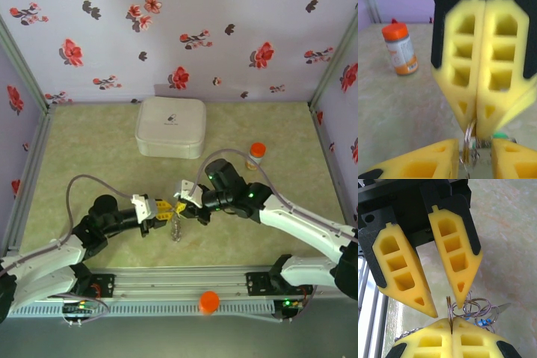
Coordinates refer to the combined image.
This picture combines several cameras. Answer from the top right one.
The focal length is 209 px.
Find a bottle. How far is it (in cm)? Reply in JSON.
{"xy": [401, 49], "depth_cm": 44.2}
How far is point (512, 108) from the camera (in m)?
0.090
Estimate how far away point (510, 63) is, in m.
0.089
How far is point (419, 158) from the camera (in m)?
0.071
